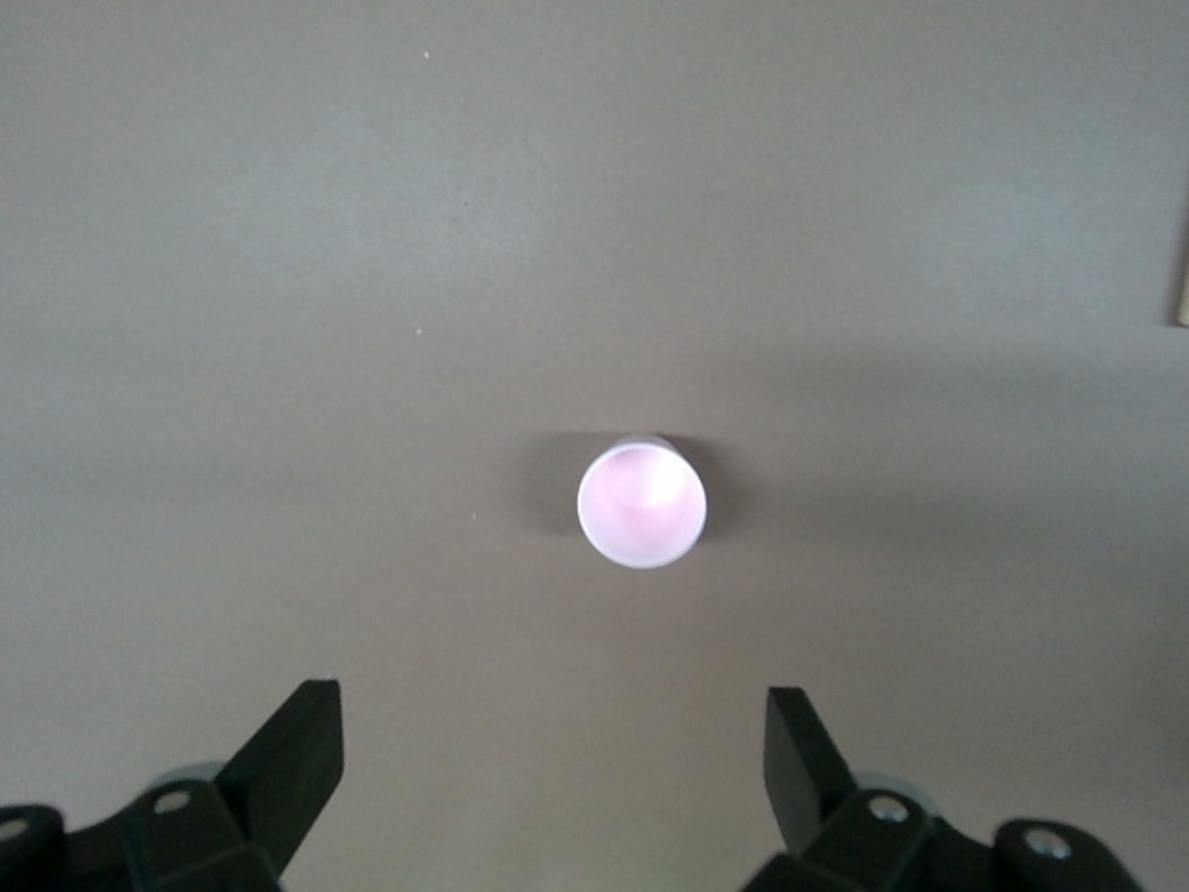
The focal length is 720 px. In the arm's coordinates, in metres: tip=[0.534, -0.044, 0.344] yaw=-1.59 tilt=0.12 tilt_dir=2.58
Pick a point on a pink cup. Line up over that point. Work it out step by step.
Pink cup: at (641, 497)
Spot straight below the gripper: (615, 452)
Error right in the picture: about 0.017 m
Error up in the picture: about -0.030 m
Picture right, in the arm's axes = (cos(yaw), sin(yaw)) = (cos(-1.59), sin(-1.59)) = (-0.019, -1.000)
Picture up, in the arm's axes = (-sin(yaw), cos(yaw)) = (1.000, -0.019)
Move = error right * picture right + error up * picture up = 0.017 * (-0.019, -1.000) + (-0.030) * (1.000, -0.019) = (-0.030, -0.016) m
Goal = tip + move = (0.534, -0.044) + (-0.030, -0.016) = (0.504, -0.060) m
Distance to move = sqrt((-0.030)^2 + (-0.016)^2) = 0.034 m
Lined up before the move (within 0.02 m)? 0.034 >= 0.02, so no
